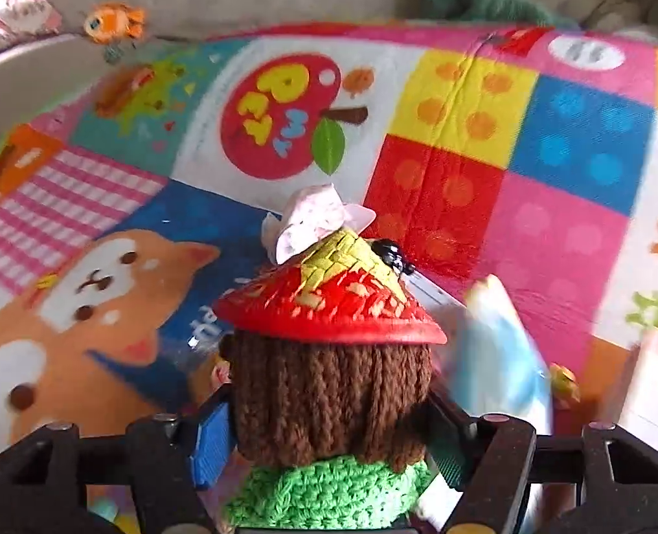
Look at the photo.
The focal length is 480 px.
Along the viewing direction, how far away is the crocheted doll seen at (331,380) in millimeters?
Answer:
116
